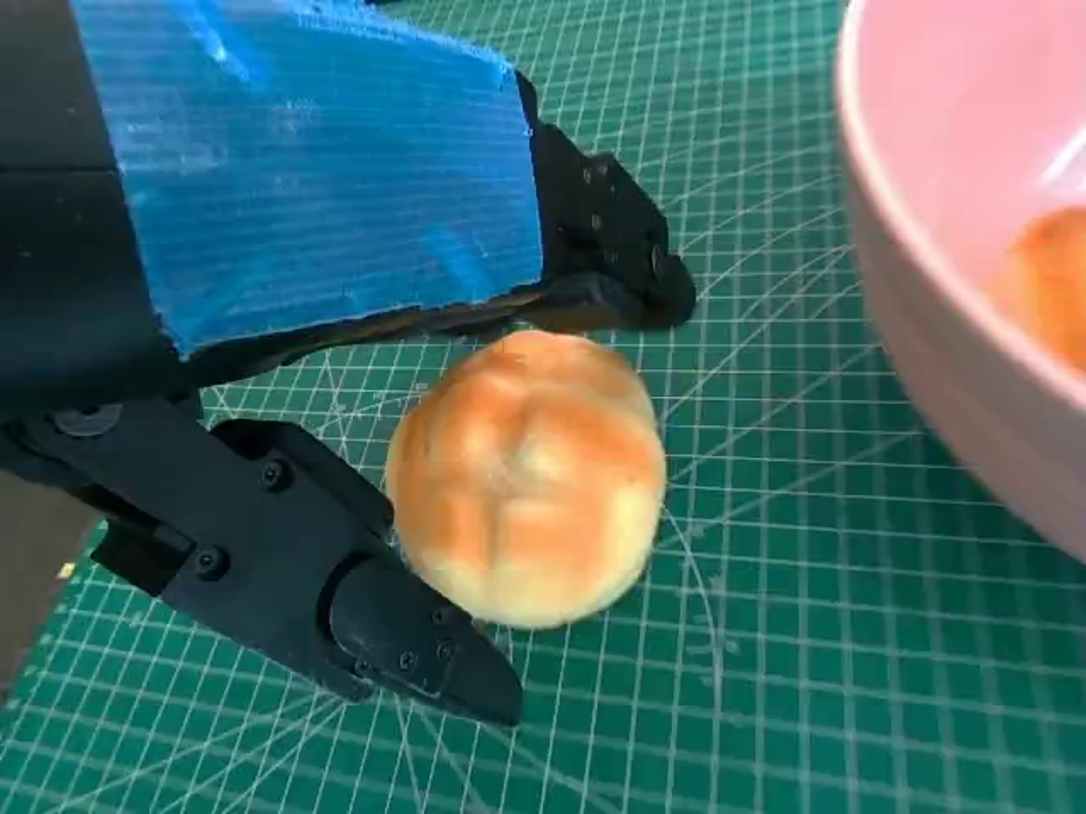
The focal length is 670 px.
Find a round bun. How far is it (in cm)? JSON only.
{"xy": [528, 475], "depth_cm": 15.0}
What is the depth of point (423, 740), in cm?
16.9
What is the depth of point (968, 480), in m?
0.168
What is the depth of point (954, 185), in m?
0.171
